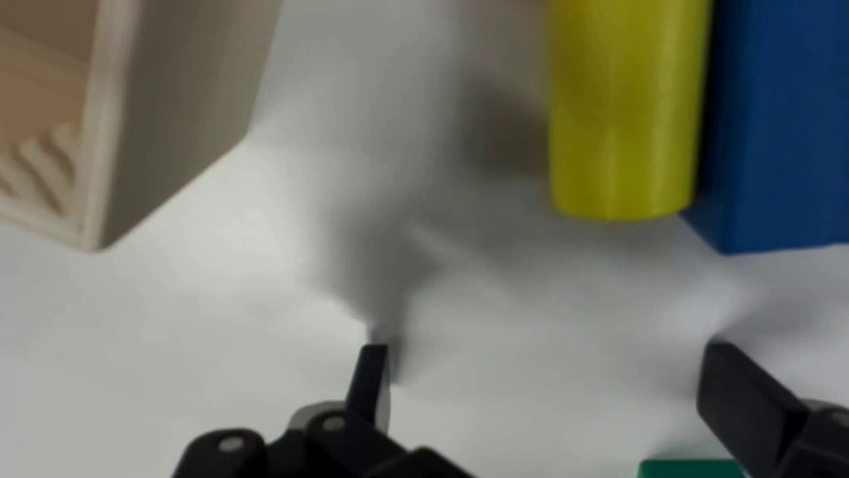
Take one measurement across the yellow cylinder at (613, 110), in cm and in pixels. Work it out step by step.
Physical size ≈ 2.6 cm
Opposite edges: (550, 110), (700, 110)
Apparent size = 700 - 550 = 150 px
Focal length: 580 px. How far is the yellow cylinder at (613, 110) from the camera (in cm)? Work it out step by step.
Depth = focal length * physical size / apparent size = 580 * 2.6 / 150 = 10.1 cm
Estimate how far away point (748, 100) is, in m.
0.095
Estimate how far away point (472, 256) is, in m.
0.145
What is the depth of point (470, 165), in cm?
13.4
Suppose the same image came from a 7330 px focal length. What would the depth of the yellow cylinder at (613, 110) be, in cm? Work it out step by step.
Depth = focal length * physical size / apparent size = 7330 * 2.6 / 150 = 127.1 cm
